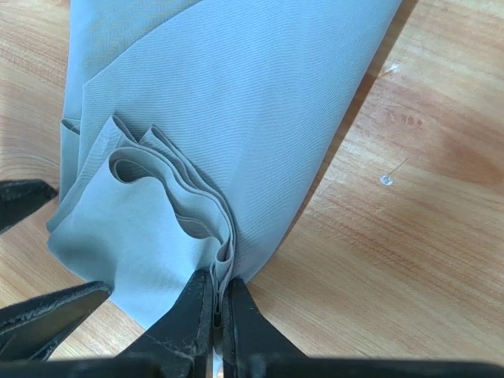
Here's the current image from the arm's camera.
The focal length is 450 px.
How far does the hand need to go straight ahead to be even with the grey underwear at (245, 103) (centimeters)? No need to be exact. Around 2cm.
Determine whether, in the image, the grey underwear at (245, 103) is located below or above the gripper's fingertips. Above.
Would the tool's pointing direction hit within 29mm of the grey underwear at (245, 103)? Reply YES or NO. NO.
